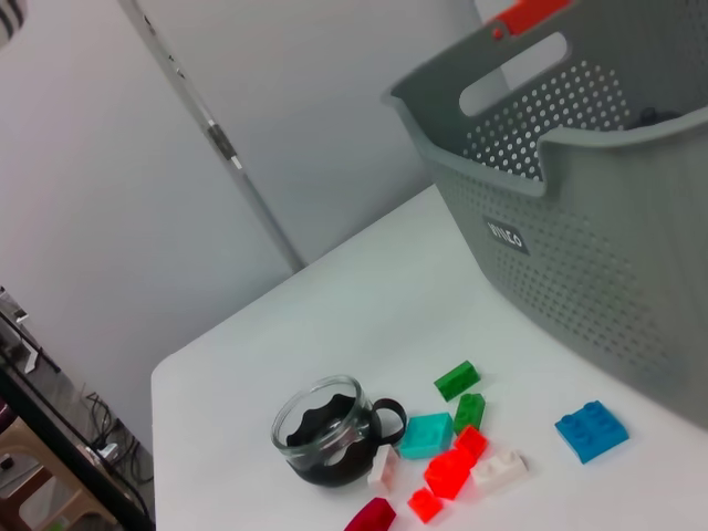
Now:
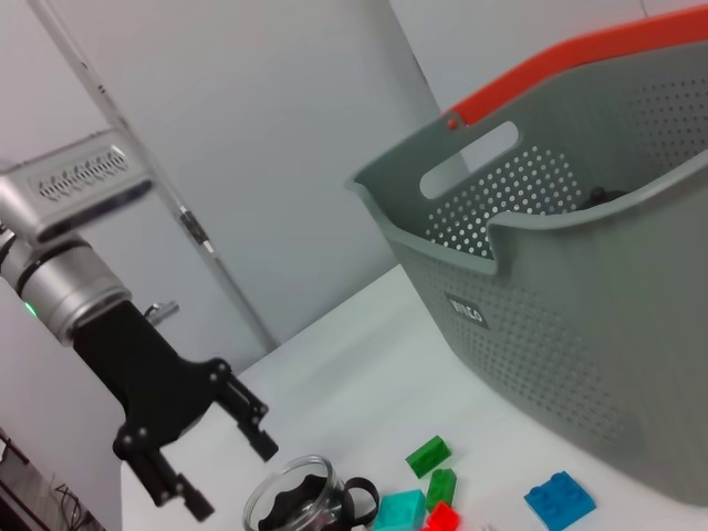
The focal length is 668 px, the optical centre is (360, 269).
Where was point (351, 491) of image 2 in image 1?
[378, 412]
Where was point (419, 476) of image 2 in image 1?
[447, 399]
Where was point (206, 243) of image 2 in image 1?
[234, 159]
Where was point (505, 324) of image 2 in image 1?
[546, 250]
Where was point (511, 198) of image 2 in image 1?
[555, 117]
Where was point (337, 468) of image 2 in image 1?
[366, 389]
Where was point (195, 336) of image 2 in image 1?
[223, 254]
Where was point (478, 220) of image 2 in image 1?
[519, 140]
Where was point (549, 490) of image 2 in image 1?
[581, 419]
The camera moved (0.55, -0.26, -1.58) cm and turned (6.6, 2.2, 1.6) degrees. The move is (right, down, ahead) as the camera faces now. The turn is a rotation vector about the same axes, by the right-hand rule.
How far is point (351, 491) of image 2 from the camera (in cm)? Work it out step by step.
Match in image 1: (378, 412)
Lens distortion: small
With the camera's turn undone = (378, 412) rotated by (-6.6, -2.2, -1.6) degrees = (358, 495)
Shift in x = 358 − 351 = 7 px, too small to triangulate
Estimated depth ≈ 51.5 cm
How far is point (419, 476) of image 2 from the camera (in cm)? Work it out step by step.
Match in image 1: (447, 399)
Lens distortion: small
With the camera's turn undone = (447, 399) rotated by (-6.6, -2.2, -1.6) degrees = (428, 478)
Shift in x = 428 − 419 = 9 px, too small to triangulate
Estimated depth ≈ 49.9 cm
